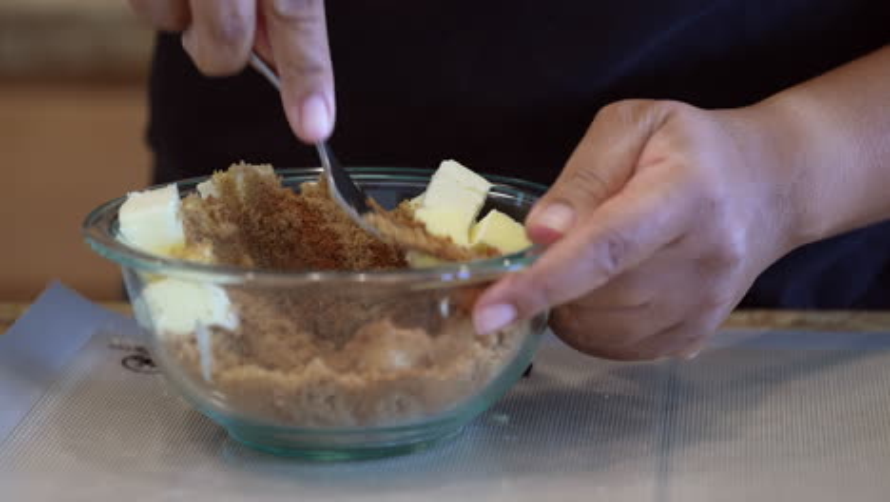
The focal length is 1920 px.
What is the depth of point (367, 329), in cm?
82.4
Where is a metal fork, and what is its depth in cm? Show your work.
Pixel: (329, 166)
Edge pixels: (253, 52), (375, 234)
Apparent size = sqrt((375 - 253)^2 + (234 - 52)^2) = 219 px
Actual size: about 10.4 cm
Depth = focal length * actual size / apparent size = 1920 * 10.4 / 219 = 91.2 cm
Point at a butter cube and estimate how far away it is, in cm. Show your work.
Pixel: (187, 307)
Edge pixels: (143, 301), (236, 316)
Apparent size = sqrt((236 - 143)^2 + (316 - 301)^2) = 94 px
Actual size: about 4.1 cm
Depth = focal length * actual size / apparent size = 1920 * 4.1 / 94 = 83.7 cm
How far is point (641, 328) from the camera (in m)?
0.91
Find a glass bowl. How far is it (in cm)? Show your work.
Pixel: (331, 335)
Edge pixels: (137, 320), (533, 350)
Apparent size = sqrt((533 - 137)^2 + (350 - 320)^2) = 397 px
Actual size: about 17.2 cm
Depth = focal length * actual size / apparent size = 1920 * 17.2 / 397 = 83.2 cm
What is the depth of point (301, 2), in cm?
84.3
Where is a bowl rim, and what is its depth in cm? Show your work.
Pixel: (242, 274)
Edge pixels: (90, 244), (539, 248)
Apparent size = sqrt((539 - 90)^2 + (248 - 244)^2) = 449 px
Actual size: about 19.6 cm
Depth = focal length * actual size / apparent size = 1920 * 19.6 / 449 = 83.8 cm
